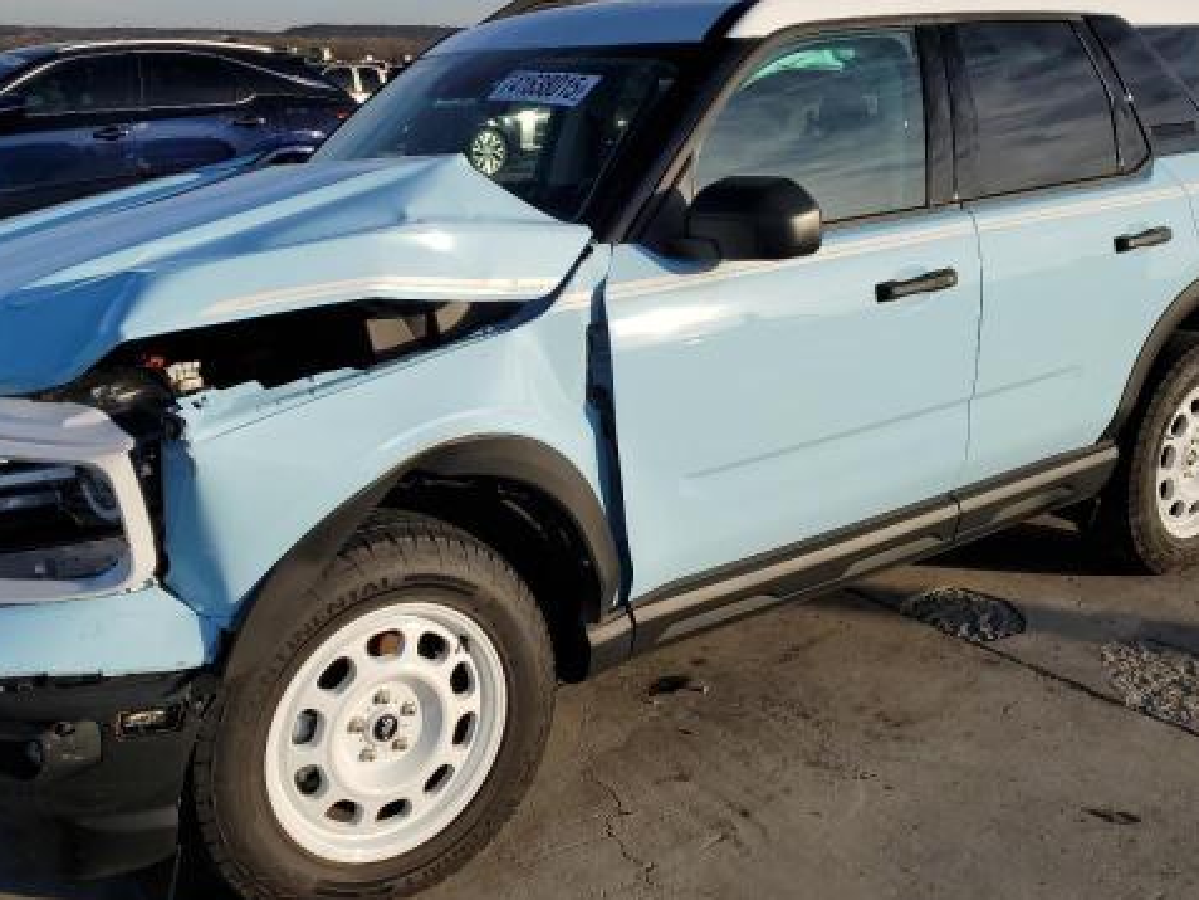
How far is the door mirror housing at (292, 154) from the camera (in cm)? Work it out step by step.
Opposite edges: (263, 157), (314, 152)
Actual span ≈ 16.9 cm
Span in pixels = sqrt((314 - 263)^2 + (157 - 152)^2) = 51 px
Focal length ≈ 1340 px
Depth = focal length * actual span / span in pixels = 1340 * 16.9 / 51 = 444.0 cm
